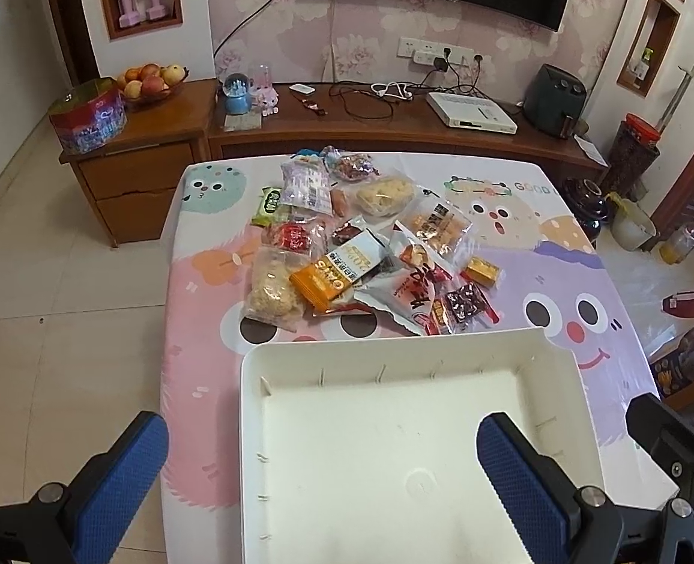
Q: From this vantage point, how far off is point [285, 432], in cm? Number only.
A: 32.8
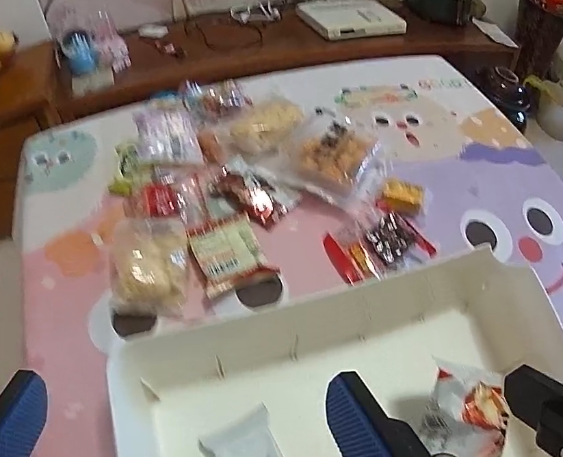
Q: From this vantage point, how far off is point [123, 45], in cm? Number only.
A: 114.8
